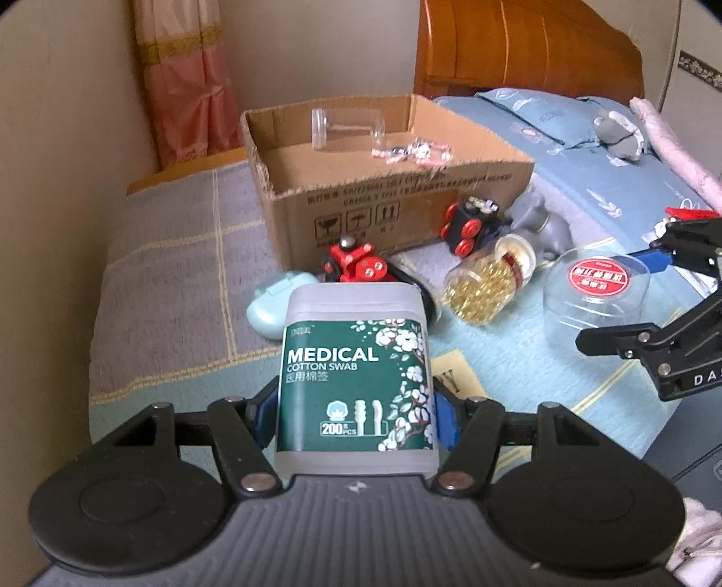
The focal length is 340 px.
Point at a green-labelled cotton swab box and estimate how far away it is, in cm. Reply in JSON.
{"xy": [356, 384], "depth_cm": 11.3}
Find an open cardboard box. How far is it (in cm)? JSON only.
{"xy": [397, 198], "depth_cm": 24.2}
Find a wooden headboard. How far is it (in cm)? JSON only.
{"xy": [519, 49], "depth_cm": 94.9}
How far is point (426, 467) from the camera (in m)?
0.098
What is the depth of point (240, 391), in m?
0.201
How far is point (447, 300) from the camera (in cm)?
24.5
